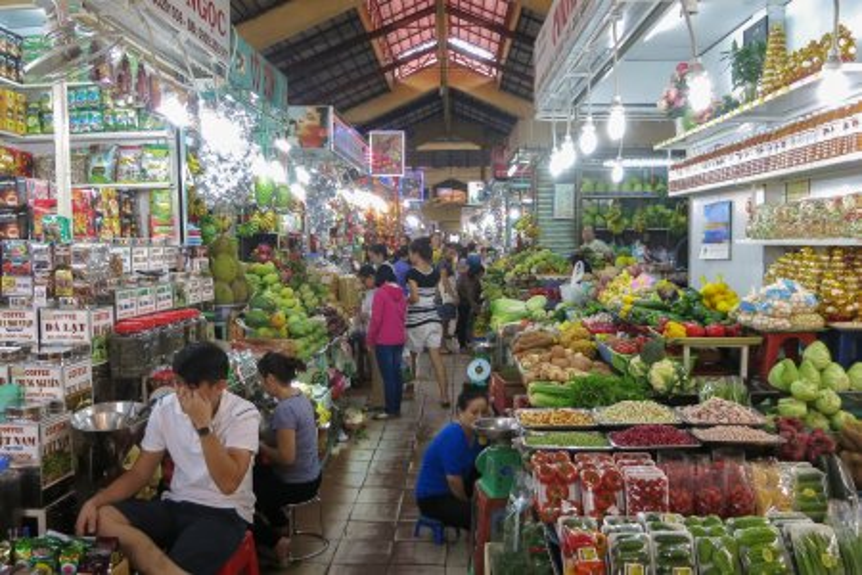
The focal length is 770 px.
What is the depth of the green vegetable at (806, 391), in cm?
410.2
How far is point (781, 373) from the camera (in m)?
4.375
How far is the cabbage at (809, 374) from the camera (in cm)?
427.7
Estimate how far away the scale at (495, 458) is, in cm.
376.2
